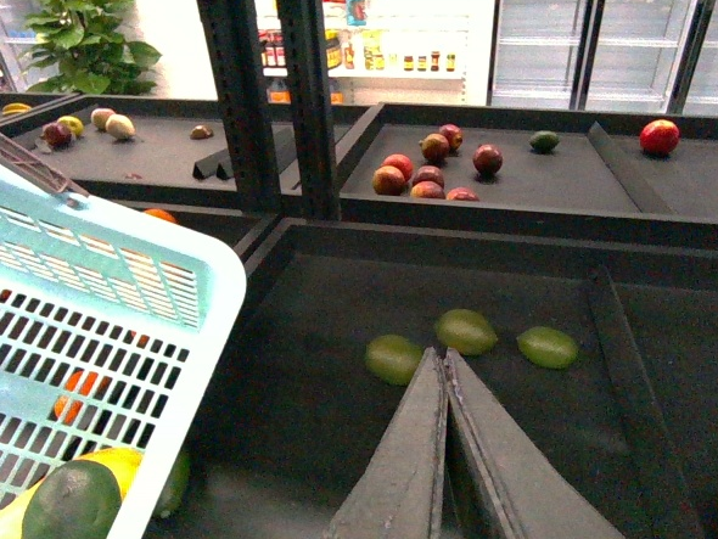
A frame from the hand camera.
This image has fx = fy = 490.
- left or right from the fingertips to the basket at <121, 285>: Left.
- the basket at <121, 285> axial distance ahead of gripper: 25.1 centimetres.
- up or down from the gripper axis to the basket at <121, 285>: Down.
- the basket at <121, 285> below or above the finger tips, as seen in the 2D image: Above.
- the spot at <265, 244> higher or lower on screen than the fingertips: Higher.
